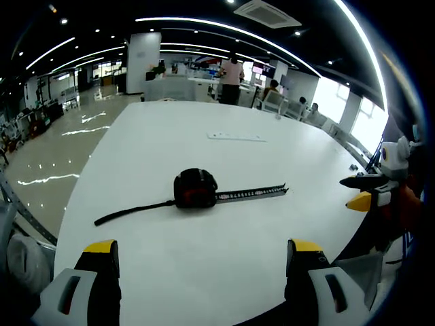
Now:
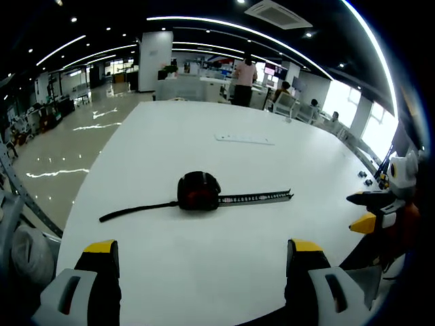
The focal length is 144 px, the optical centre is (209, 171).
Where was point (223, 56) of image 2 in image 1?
[210, 56]
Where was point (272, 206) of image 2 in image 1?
[268, 200]
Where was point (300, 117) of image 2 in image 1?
[288, 115]
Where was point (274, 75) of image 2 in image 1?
[262, 73]
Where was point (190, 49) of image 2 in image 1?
[178, 50]
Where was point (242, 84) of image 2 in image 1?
[230, 83]
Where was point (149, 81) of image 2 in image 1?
[137, 83]
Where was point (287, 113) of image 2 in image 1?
[275, 110]
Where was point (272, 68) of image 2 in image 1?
[260, 67]
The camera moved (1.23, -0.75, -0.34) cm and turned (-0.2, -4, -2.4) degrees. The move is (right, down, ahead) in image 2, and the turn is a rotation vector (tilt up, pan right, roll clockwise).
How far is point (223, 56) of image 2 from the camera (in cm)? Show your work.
Match in image 1: (210, 56)
Lens distortion: too large to triangulate
Depth ≈ 462.7 cm
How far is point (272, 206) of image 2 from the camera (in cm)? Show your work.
Match in image 1: (268, 200)
Lens distortion: too large to triangulate
Depth ≈ 34.5 cm
